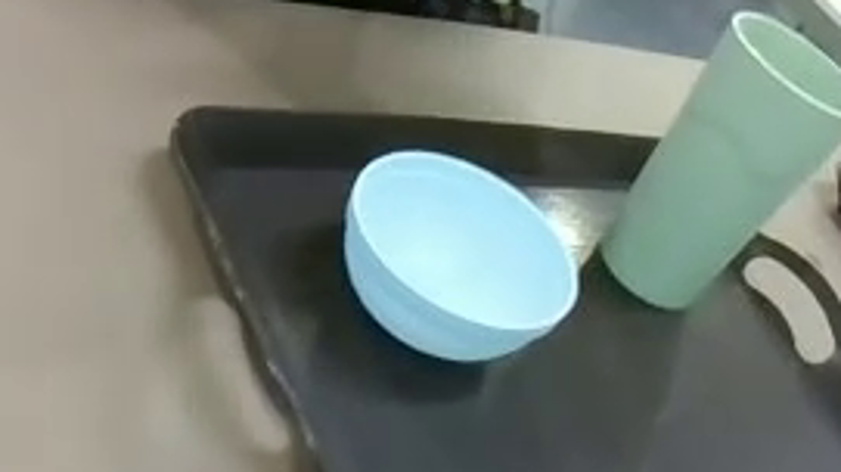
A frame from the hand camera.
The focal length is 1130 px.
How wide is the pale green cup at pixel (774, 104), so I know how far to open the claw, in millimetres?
74 mm
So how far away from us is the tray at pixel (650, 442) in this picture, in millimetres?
575 mm
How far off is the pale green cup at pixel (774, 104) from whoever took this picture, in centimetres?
52.6 cm
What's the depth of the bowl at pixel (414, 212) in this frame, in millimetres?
551 mm
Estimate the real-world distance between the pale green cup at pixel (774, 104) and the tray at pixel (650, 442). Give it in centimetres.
18.6 cm
